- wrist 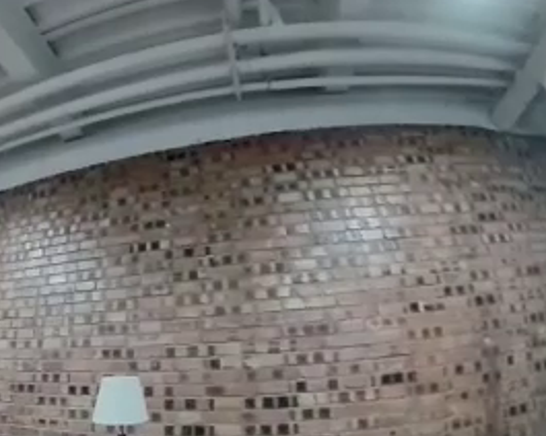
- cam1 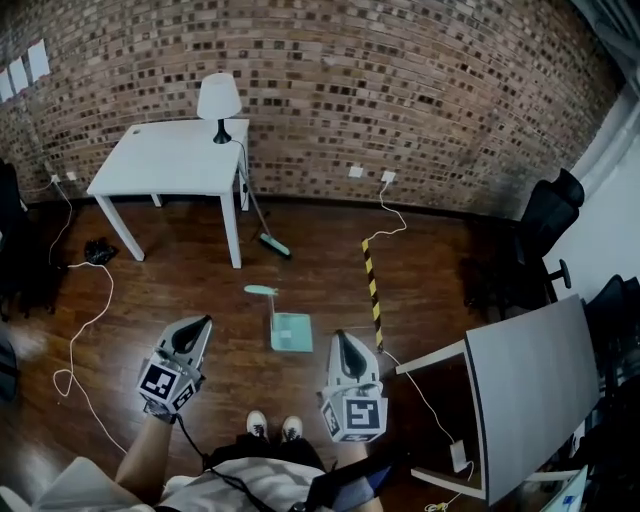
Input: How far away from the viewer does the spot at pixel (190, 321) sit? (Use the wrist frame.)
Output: Approximately 1.26 meters.
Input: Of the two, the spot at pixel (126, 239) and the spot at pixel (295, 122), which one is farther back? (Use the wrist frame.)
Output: I'd go with the spot at pixel (295, 122).
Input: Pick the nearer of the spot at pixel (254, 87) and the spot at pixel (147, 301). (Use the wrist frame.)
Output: Looks like the spot at pixel (147, 301).
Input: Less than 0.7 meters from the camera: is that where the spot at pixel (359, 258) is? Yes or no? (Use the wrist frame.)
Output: No
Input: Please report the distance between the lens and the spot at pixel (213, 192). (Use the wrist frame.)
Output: About 1.56 meters.
